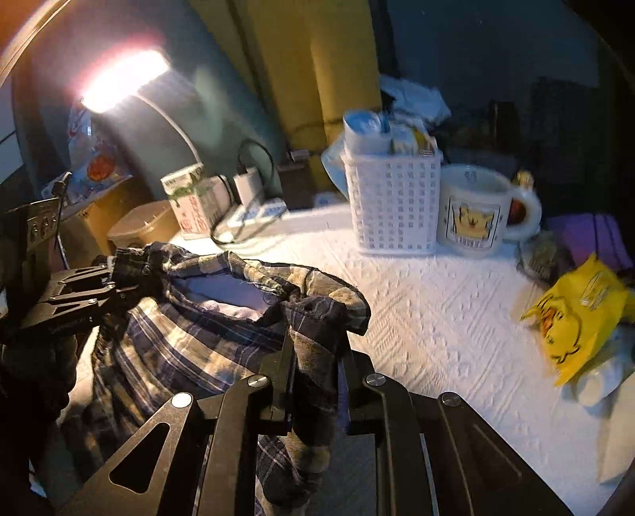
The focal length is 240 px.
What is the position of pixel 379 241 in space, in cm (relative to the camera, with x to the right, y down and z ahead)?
(7.0, -2.8, 25.9)

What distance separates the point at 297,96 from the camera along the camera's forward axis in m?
0.251

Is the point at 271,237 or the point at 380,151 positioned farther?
the point at 271,237

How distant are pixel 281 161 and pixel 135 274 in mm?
231

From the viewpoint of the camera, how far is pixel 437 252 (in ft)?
0.835

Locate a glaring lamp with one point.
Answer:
(122, 79)

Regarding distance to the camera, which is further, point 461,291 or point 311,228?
point 311,228

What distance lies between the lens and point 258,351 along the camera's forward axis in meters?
0.128

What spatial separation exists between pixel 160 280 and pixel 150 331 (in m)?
0.045

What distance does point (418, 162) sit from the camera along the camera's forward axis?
19.0cm

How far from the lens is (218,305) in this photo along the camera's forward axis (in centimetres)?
14.4

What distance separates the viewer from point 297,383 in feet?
0.300

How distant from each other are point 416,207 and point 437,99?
16.8cm

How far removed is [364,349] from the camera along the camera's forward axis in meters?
0.186

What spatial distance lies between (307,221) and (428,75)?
0.886 feet

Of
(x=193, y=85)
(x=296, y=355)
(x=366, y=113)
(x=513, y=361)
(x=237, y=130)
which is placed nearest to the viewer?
(x=296, y=355)

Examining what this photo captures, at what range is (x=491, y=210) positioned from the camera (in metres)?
0.196

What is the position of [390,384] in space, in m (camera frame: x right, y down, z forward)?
(0.026, 0.040, 0.075)
